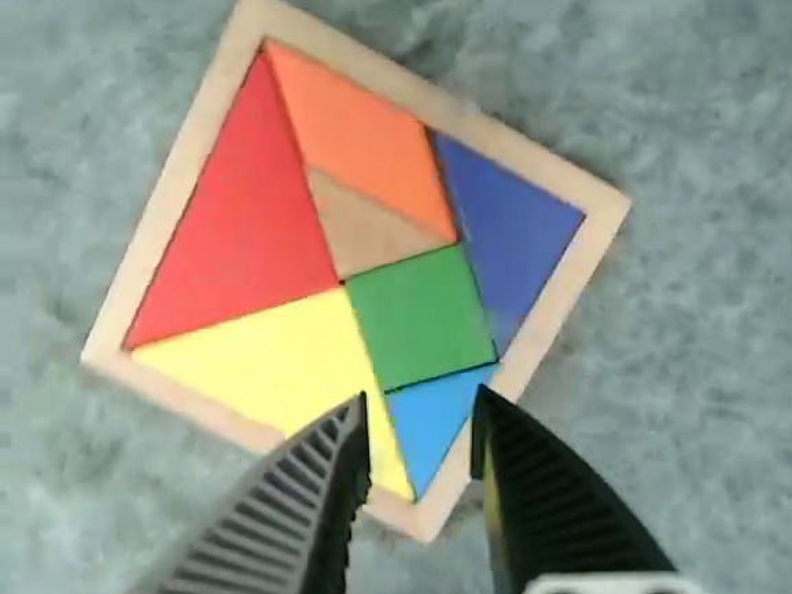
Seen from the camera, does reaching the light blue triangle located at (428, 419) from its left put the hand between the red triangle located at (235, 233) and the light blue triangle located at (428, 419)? yes
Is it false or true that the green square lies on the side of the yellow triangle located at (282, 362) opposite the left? true
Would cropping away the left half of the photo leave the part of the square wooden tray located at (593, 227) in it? yes
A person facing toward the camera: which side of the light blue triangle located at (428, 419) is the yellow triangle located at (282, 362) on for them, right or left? right
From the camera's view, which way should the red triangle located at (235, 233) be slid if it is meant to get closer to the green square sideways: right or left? right
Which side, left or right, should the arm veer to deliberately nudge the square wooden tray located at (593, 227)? right
